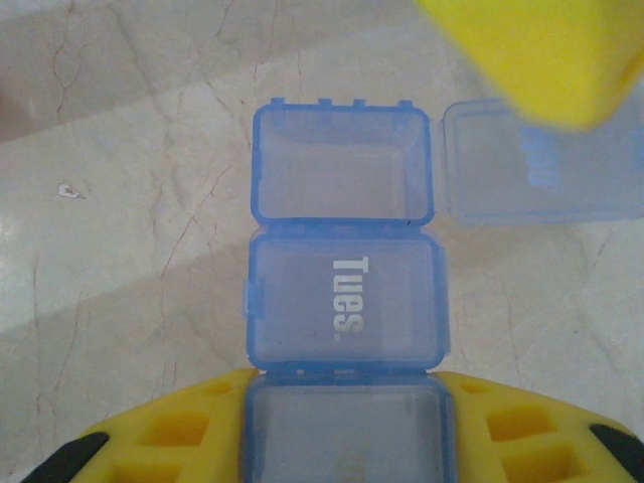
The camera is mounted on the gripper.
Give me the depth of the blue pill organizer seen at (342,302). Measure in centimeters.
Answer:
7.6 centimetres
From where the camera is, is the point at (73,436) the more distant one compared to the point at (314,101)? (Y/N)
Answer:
N
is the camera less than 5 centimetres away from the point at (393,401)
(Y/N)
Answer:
N
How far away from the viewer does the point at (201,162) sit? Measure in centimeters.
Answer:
18.6 centimetres
